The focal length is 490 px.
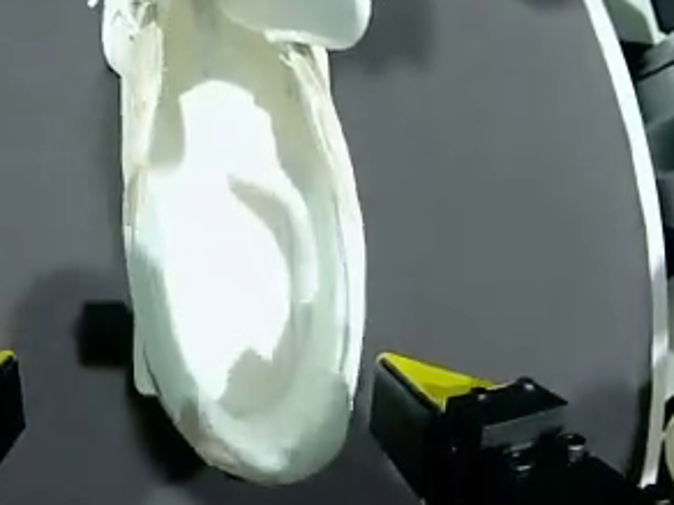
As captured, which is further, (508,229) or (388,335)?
(508,229)

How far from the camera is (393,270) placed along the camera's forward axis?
270 mm

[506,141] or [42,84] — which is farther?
[506,141]

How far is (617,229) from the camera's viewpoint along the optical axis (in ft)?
1.115

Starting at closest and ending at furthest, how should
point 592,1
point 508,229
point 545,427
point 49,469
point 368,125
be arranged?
1. point 545,427
2. point 49,469
3. point 368,125
4. point 508,229
5. point 592,1

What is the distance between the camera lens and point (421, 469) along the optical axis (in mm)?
95

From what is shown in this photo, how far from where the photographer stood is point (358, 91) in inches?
10.56

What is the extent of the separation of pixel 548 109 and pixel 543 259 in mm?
105

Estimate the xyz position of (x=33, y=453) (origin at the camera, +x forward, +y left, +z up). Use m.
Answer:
(0.202, 0.147, -0.111)

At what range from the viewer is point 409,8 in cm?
28.5

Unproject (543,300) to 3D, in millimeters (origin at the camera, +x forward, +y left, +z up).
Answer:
(308, -140, -35)

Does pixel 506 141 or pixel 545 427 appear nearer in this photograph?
pixel 545 427

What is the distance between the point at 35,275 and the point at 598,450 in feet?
1.355

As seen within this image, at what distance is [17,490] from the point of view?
0.198 metres

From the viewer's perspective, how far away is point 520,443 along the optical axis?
7.6 cm

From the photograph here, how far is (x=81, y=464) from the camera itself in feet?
0.692

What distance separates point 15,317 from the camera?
203mm

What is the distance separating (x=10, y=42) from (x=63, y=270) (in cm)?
13.1

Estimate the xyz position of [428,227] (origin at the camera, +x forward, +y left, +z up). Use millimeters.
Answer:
(278, -53, 13)

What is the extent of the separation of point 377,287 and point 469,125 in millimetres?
117

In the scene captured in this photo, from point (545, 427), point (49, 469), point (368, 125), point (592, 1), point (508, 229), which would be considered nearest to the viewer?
point (545, 427)

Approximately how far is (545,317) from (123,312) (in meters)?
0.260

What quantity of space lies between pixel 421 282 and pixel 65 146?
0.205 meters
